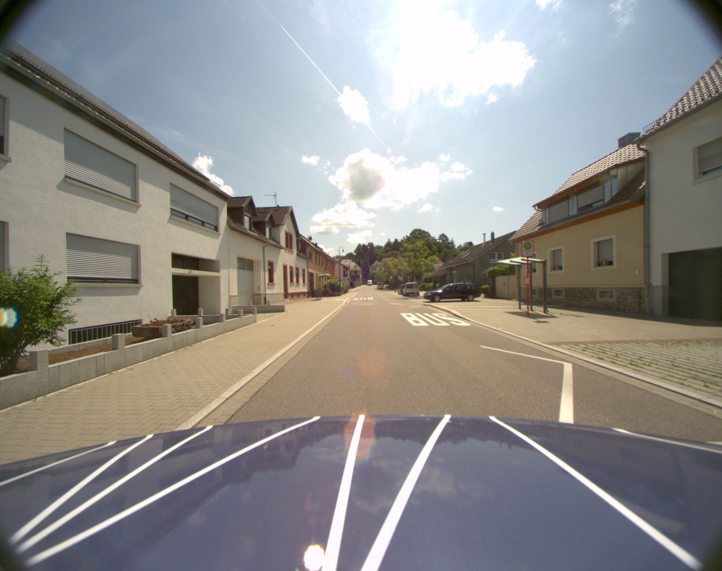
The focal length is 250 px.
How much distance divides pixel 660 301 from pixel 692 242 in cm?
241

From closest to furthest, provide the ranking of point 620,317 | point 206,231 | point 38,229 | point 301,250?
1. point 38,229
2. point 620,317
3. point 206,231
4. point 301,250

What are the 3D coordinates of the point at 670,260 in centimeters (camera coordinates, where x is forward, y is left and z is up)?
(1012, -1230, 111)

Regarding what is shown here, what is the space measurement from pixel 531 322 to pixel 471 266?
29.7 metres

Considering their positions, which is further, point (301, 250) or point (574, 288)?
point (301, 250)

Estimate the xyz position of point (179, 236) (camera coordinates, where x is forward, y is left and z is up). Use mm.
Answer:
(10895, 7859, 2202)

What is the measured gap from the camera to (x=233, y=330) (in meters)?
8.47

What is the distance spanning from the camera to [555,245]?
16.1m

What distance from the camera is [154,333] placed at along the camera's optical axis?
6.66m

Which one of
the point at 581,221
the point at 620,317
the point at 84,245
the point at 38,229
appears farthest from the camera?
the point at 581,221

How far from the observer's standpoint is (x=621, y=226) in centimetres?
1165

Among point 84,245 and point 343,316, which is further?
point 343,316

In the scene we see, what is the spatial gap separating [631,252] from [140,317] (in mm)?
20103

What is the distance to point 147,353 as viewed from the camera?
206 inches

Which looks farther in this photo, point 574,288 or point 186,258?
point 574,288

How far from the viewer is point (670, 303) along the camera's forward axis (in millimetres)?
10110

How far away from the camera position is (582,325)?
7.83 meters

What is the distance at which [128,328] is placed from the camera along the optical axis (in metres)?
8.61

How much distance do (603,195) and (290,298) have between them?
2335 centimetres

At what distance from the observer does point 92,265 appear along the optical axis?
7590 millimetres

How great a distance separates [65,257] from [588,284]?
2133 centimetres

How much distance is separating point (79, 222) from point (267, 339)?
243 inches

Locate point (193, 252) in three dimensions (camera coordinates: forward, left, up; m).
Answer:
(11.68, 7.79, 1.65)
